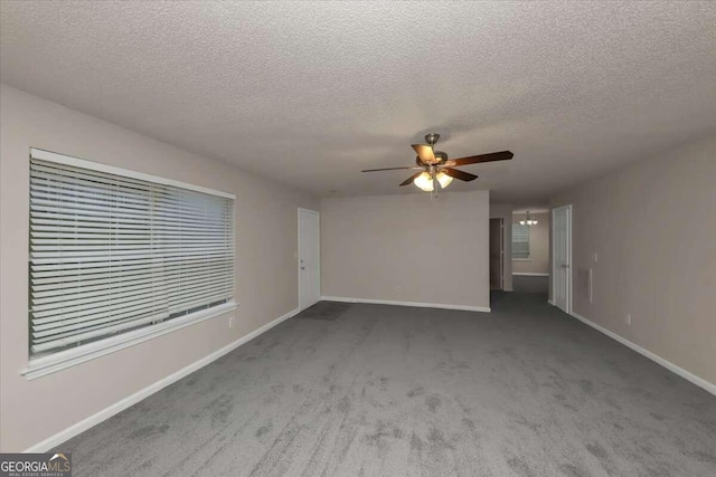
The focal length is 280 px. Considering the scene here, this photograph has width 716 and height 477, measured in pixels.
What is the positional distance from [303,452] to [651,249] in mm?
4156

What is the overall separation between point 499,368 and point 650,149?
109 inches

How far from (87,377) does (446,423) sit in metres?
2.72

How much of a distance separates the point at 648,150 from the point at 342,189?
13.1 feet

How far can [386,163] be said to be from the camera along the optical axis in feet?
11.3

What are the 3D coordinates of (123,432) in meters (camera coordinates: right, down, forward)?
(-1.69, 1.41, 2.04)

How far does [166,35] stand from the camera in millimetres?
1295

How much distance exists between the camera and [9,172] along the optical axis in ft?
5.61

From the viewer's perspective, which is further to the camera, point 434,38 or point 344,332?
point 344,332

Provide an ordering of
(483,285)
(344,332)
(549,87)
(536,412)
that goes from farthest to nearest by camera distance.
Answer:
(483,285) → (344,332) → (536,412) → (549,87)

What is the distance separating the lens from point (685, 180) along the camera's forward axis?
2785 mm

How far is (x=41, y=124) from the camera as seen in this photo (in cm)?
187

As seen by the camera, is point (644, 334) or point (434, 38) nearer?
point (434, 38)

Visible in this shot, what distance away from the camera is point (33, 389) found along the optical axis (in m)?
1.82

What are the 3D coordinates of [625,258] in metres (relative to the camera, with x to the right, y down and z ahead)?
(3.47, 0.26, 3.65)

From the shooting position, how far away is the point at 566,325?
444cm

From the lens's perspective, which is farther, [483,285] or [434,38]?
[483,285]

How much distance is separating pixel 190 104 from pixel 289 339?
3049 millimetres

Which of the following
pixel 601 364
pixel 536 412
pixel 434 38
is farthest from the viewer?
pixel 601 364

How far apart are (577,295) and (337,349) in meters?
4.25

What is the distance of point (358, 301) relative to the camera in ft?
20.0

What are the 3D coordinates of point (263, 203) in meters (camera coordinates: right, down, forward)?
(-1.42, -0.52, 4.23)

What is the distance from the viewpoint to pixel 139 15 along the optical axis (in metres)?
1.18
